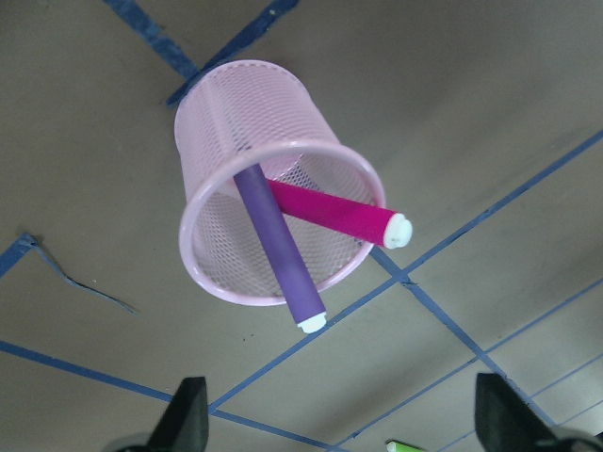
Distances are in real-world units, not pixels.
distance between the spot at pixel <366, 24> and the spot at pixel <327, 350> ... 31 cm
depth to the spot at pixel <366, 24> ... 24 cm
the spot at pixel <29, 326> z-depth ... 31 cm
depth of the spot at pixel <38, 435> ... 39 cm
